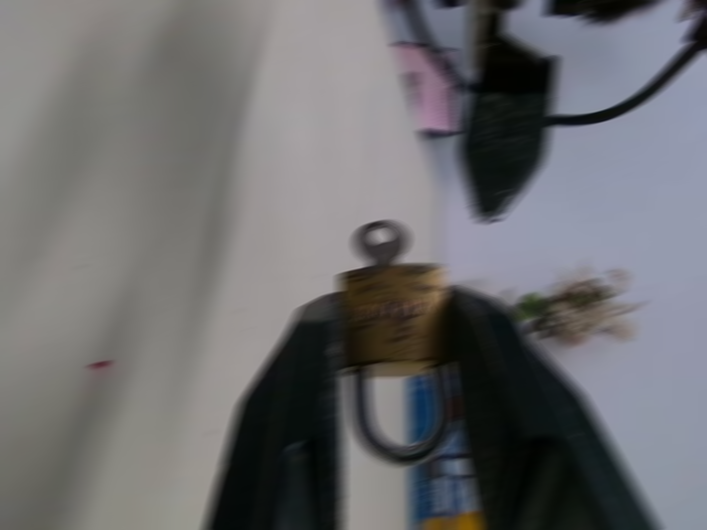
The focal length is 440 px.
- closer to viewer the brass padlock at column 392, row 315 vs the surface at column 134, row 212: the brass padlock at column 392, row 315
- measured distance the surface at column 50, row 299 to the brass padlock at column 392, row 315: 12 cm
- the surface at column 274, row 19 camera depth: 31 cm
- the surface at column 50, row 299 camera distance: 14 cm
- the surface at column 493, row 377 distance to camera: 7 cm
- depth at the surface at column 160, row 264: 19 cm
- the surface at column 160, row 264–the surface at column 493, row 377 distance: 16 cm
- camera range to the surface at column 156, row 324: 18 cm
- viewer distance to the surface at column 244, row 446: 6 cm
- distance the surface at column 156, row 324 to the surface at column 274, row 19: 24 cm
